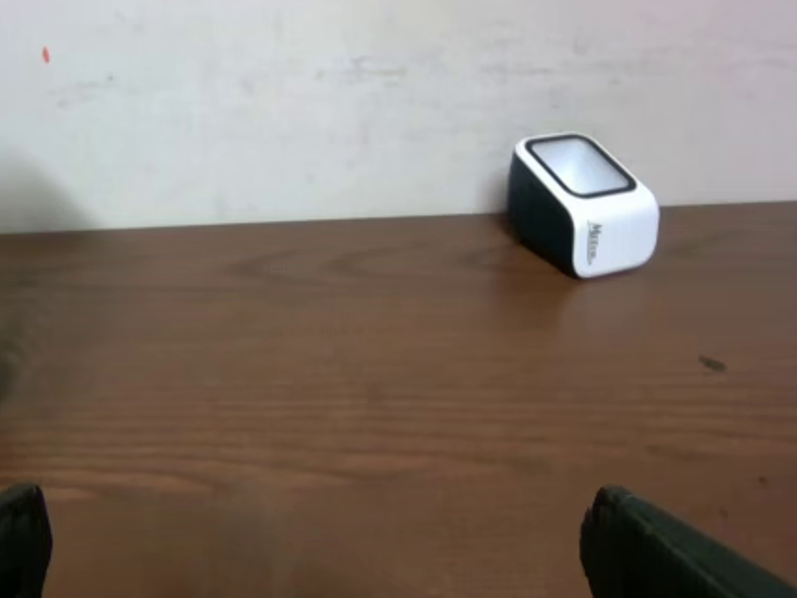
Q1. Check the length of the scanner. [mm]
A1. 140 millimetres

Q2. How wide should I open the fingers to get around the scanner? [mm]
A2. 100 millimetres

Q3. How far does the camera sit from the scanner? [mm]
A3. 472 millimetres

